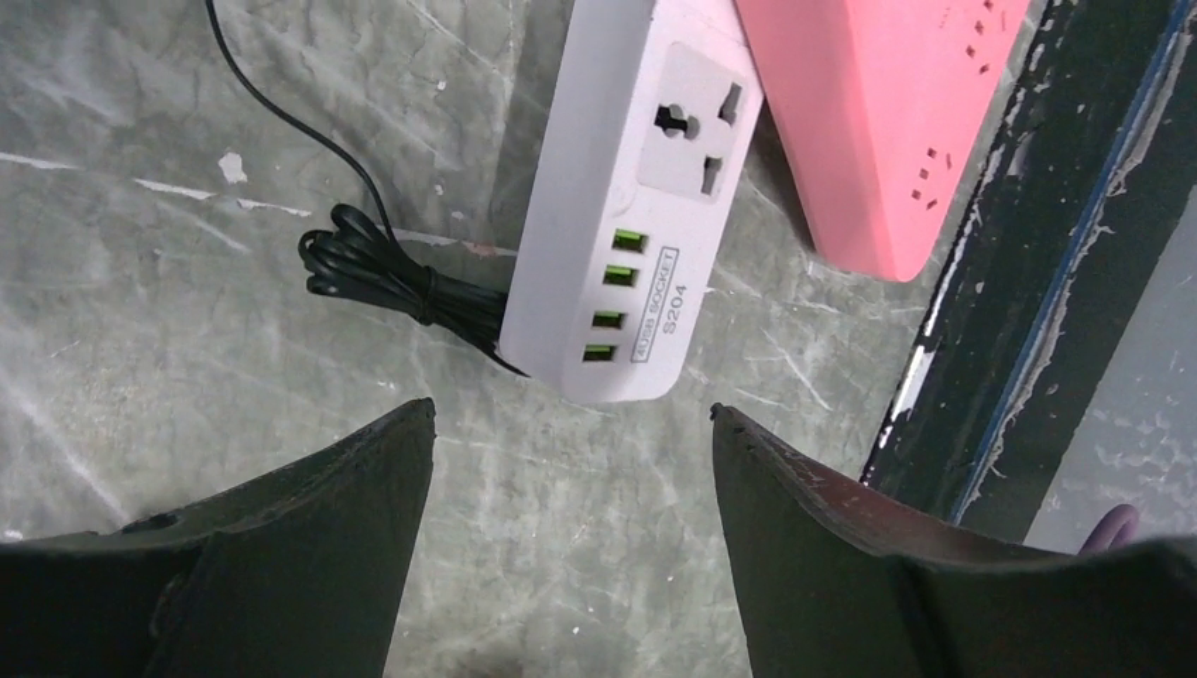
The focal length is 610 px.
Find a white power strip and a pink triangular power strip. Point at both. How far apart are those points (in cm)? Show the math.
White power strip: pixel (658, 95), depth ≈ 14.8 cm
Pink triangular power strip: pixel (878, 69), depth ≈ 14.9 cm
Offset in the image plane ≈ 5.5 cm
Depth offset = 14.9 − 14.8 = 0.1 cm
Total distance = √(offset in the image plane² + depth offset²) = √(5.5² + 0.1²) = 5.5 cm
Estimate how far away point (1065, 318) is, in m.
0.272
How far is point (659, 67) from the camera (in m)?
0.145
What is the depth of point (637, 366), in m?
0.177
